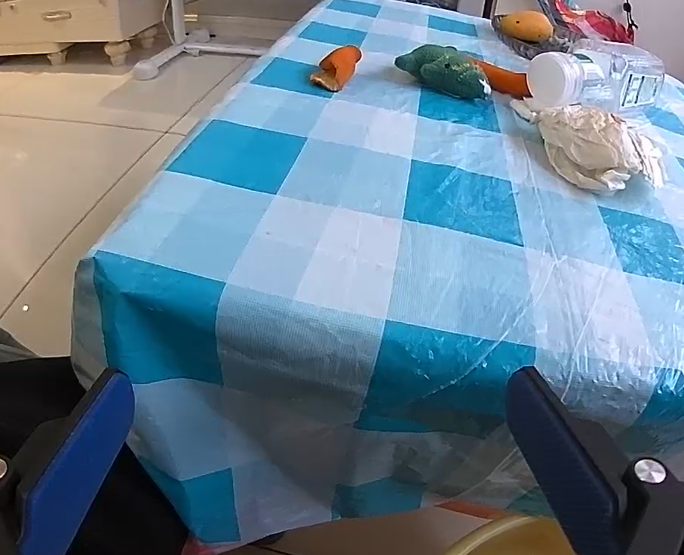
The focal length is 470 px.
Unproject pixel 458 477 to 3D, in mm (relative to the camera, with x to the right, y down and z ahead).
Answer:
(56, 95, 202)

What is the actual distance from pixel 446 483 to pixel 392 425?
70 millimetres

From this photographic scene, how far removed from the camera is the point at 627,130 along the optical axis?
0.767ft

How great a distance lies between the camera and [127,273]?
156 mm

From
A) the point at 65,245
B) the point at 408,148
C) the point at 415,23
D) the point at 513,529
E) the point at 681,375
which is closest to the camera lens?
the point at 681,375

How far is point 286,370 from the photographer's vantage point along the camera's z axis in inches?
6.28

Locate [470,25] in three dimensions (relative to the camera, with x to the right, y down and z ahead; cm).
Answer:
(14.6, -27.5, 44.7)

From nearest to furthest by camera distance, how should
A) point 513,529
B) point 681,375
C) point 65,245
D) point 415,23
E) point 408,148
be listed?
point 681,375 → point 408,148 → point 513,529 → point 415,23 → point 65,245

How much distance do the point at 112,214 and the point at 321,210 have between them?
77.2 centimetres

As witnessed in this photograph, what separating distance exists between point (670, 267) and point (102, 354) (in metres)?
0.269

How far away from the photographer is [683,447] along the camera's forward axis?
0.526 ft

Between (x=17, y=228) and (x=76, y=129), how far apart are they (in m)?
0.400

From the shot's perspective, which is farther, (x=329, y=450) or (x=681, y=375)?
(x=329, y=450)

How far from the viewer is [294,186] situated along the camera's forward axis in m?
0.202

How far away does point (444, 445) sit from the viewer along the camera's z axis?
0.178 m

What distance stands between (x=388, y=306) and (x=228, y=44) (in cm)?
156.6

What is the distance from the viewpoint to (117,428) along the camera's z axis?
98 mm

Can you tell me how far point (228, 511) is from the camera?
217mm

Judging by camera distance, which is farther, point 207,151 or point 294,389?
point 207,151

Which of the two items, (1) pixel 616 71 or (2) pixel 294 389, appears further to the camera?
(1) pixel 616 71

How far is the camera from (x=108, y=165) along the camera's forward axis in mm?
935

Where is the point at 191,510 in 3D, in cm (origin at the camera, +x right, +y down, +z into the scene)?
(-7.4, 11.9, 20.4)

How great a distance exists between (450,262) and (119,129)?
1.123m
